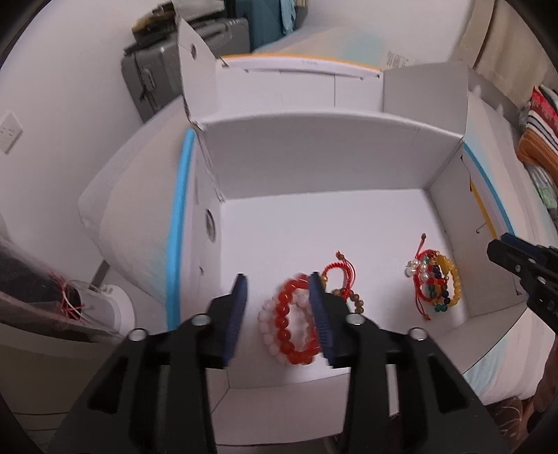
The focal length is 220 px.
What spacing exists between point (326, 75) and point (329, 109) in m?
0.249

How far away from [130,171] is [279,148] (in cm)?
27.8

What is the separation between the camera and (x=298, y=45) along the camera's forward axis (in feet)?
1.833

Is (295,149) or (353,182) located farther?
(353,182)

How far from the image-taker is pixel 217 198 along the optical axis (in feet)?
0.828

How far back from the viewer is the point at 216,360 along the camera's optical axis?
0.209 feet

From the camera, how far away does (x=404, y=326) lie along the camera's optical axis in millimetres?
200

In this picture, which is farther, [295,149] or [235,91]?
[235,91]

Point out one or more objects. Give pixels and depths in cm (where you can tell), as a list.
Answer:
- white box (314, 157): 22.1 cm
- red bead bracelet (289, 327)

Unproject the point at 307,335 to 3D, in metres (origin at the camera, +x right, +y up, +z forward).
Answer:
(0.030, -0.105, 0.195)

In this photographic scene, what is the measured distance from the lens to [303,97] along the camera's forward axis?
0.353 m

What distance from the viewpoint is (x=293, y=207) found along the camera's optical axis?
0.265 m

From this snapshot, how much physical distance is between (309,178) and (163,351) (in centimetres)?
23.1

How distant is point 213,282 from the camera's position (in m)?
0.191

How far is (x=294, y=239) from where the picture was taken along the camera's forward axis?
24.6 cm

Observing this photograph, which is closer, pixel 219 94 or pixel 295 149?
pixel 295 149

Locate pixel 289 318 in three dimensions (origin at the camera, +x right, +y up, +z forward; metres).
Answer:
(0.013, -0.089, 0.202)

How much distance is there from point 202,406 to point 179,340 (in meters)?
0.029
